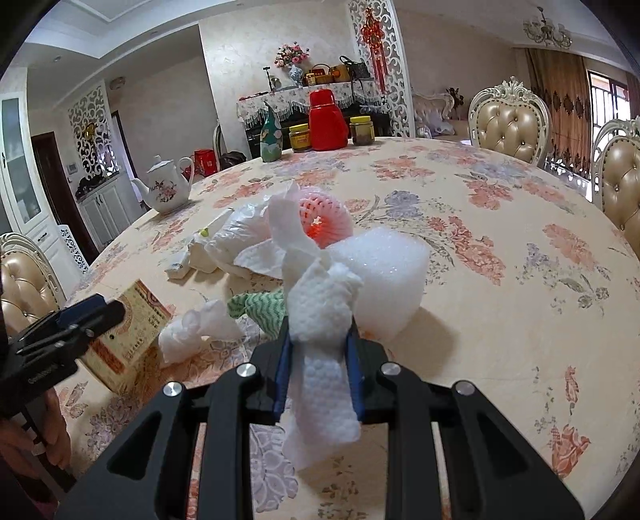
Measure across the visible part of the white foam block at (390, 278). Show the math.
True size ≈ 7.6 cm
Edge pixels: (371, 230), (408, 322)
Size in pixels = sqrt((408 - 371)^2 + (322 - 230)^2) = 99 px
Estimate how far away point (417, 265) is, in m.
0.154
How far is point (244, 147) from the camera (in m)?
2.498
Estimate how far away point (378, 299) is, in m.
0.156
